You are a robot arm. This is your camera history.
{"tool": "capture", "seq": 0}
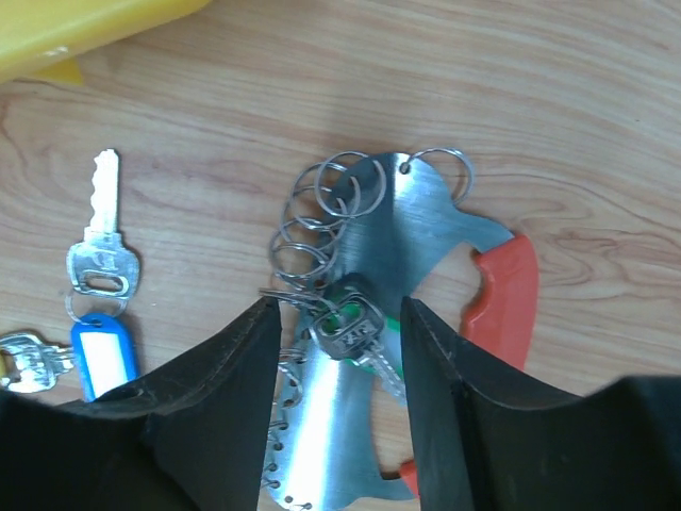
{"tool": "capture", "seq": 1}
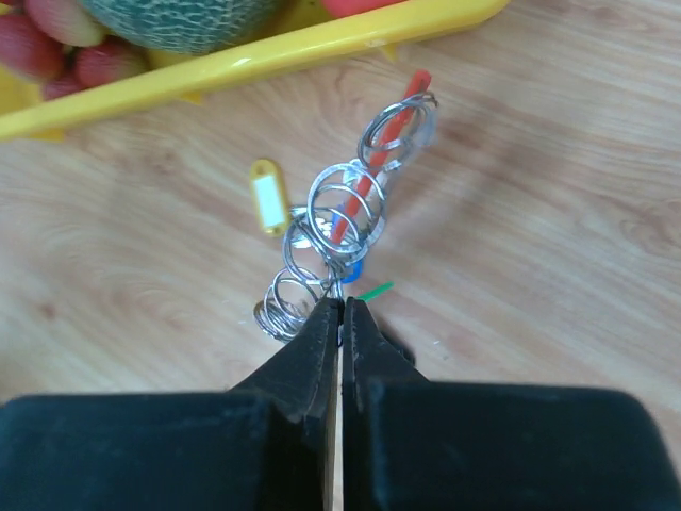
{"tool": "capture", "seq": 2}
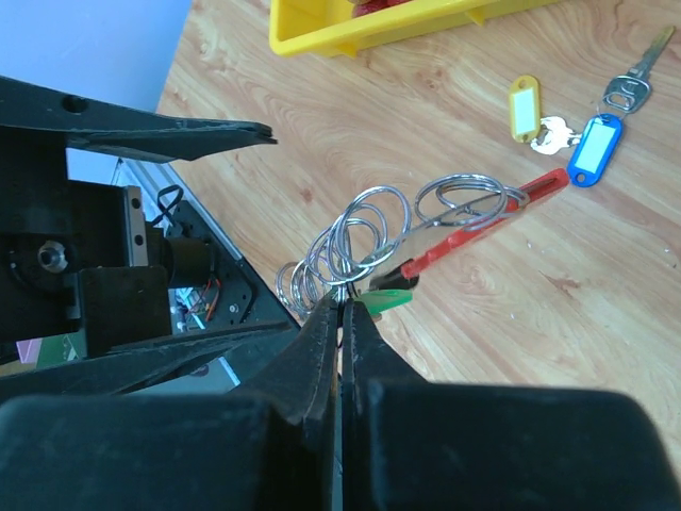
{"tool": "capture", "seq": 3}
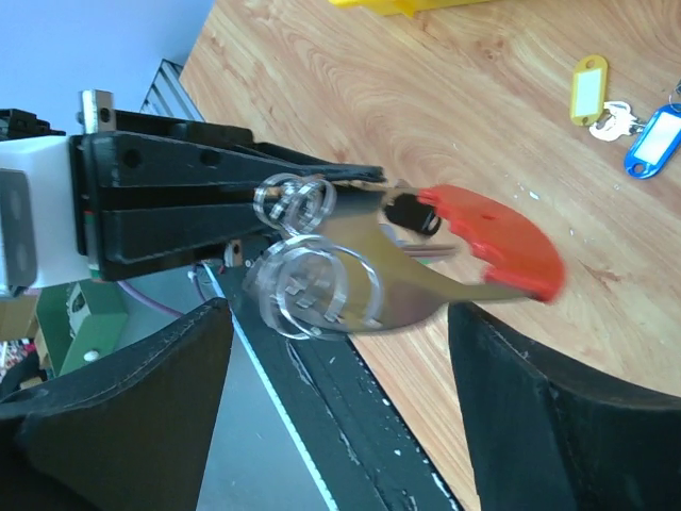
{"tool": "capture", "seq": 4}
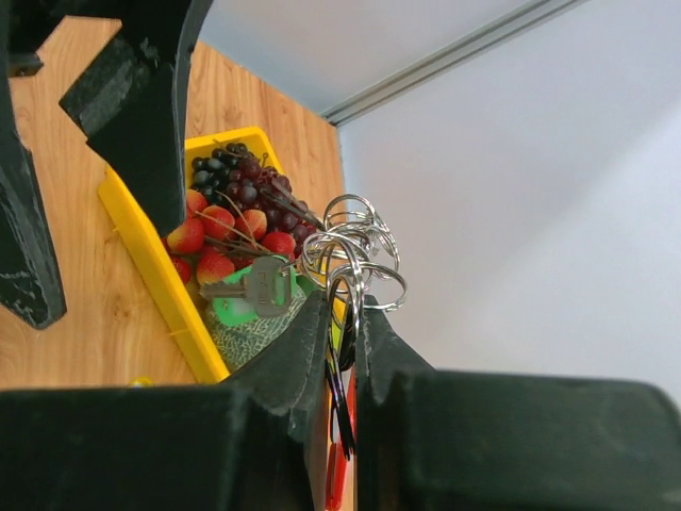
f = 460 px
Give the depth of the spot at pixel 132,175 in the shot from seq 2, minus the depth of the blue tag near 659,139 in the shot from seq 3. 41.8 cm
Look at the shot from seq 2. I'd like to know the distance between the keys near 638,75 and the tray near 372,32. 18.6 cm
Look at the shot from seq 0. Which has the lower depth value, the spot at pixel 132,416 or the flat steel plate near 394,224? The spot at pixel 132,416
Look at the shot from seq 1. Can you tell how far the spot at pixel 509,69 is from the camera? 23.1 cm
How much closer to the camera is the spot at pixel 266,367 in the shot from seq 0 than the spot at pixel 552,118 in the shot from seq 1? 9.7 cm
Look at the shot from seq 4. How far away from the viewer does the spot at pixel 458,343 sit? 72.0 cm
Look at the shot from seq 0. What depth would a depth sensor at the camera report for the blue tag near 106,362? 16.7 cm
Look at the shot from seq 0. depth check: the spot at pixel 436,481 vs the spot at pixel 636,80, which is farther The spot at pixel 636,80
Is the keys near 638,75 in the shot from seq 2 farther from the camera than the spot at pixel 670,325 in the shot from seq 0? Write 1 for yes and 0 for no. 1
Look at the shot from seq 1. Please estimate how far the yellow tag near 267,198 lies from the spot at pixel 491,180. 13.2 cm
